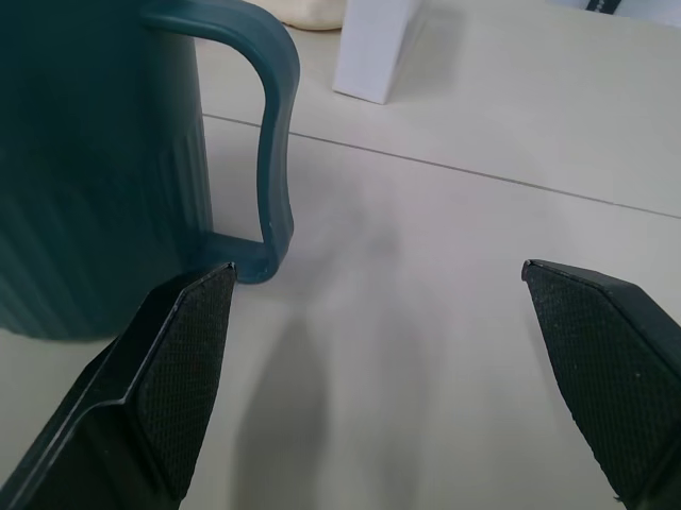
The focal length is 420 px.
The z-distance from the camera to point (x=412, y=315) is 138mm.
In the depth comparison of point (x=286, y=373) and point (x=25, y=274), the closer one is point (x=25, y=274).
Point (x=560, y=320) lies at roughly 84mm from the camera.
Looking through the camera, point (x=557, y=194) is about 201mm away.
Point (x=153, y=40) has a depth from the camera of 84mm.
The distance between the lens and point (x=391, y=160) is 204mm.
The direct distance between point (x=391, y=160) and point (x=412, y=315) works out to 93mm.
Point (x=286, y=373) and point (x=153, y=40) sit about 88mm from each other.
